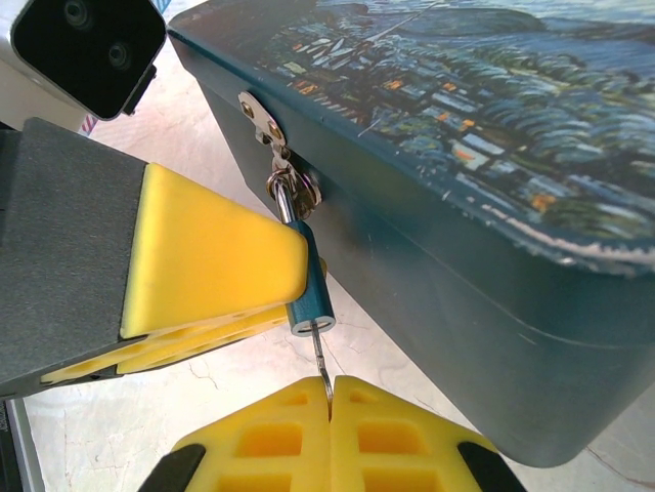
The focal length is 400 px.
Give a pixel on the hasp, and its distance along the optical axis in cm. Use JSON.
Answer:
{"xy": [261, 119], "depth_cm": 10.5}

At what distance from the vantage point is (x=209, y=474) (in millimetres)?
57

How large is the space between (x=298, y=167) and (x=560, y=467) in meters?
0.13

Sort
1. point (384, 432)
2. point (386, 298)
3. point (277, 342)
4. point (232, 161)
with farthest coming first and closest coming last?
point (232, 161), point (277, 342), point (386, 298), point (384, 432)

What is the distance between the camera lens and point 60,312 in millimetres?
76

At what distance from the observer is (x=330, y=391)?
0.269 ft

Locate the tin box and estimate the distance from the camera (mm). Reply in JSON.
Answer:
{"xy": [491, 154], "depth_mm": 60}

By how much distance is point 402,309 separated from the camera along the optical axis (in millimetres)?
114

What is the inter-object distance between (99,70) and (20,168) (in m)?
0.06

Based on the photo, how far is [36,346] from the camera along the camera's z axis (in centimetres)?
7.5

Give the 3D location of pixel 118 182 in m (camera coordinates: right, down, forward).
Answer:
(-0.041, -0.013, 0.080)

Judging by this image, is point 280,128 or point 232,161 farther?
point 232,161

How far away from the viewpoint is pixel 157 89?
47.2 cm

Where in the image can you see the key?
(321, 359)

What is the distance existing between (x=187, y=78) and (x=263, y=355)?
0.34 metres

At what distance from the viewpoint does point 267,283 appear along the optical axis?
0.09 m

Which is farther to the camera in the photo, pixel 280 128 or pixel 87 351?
pixel 280 128

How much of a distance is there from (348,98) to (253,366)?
17.7 cm

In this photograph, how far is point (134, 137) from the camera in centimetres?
45.8

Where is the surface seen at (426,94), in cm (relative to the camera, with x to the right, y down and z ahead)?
(1.9, -2.8, 7.5)
